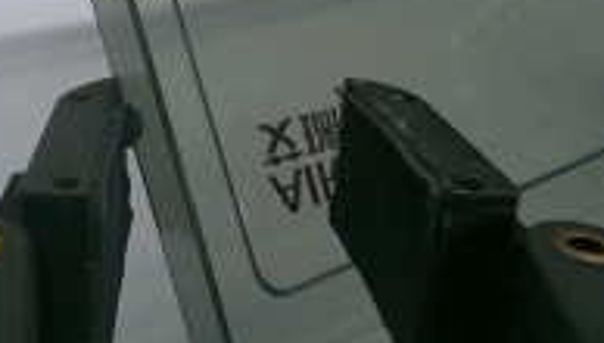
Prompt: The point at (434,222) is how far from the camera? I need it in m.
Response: roughly 0.080 m

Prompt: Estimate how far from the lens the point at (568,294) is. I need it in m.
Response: roughly 0.070 m

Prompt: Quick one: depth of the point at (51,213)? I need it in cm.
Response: roughly 7.2 cm

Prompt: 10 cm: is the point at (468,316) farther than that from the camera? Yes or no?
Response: no

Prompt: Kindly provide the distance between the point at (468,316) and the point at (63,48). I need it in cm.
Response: roughly 11.9 cm

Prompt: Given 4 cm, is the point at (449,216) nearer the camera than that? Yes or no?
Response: no

